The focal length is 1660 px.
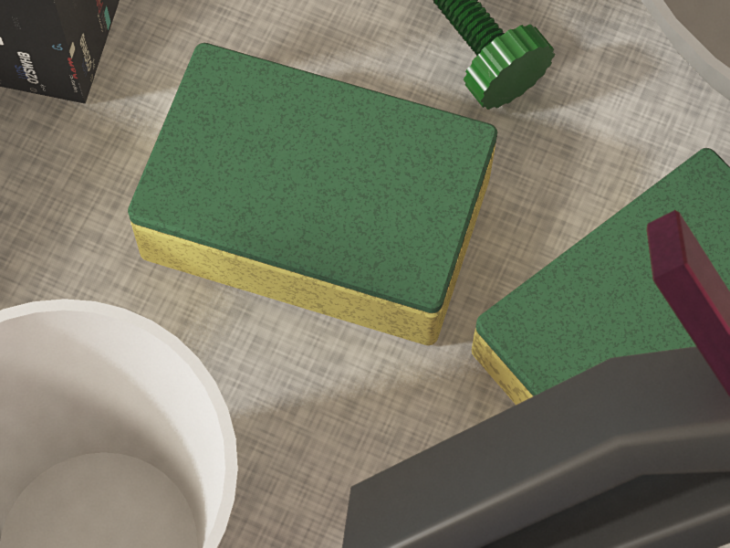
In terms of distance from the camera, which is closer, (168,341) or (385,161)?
(168,341)

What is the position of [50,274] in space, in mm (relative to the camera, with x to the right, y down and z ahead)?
(-97, 0, 511)

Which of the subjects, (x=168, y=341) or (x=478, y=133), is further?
(x=478, y=133)

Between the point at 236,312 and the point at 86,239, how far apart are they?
53 mm

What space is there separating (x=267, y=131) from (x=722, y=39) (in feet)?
0.500

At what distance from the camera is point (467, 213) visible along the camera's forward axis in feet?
1.586

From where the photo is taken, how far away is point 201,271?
1.654 ft

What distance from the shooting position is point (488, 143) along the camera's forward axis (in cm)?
49.2

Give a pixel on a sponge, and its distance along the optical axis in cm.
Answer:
(314, 192), 48.6 cm

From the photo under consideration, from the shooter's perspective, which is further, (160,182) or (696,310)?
(160,182)

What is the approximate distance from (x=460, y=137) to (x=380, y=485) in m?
0.210

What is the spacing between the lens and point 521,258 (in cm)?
51.4

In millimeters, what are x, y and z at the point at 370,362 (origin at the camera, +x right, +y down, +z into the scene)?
(2, 27, 500)

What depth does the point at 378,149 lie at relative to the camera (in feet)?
1.613

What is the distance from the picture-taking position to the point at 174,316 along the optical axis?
506 mm

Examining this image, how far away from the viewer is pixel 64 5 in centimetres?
48.8

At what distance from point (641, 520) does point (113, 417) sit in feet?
0.722

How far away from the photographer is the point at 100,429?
47.2cm
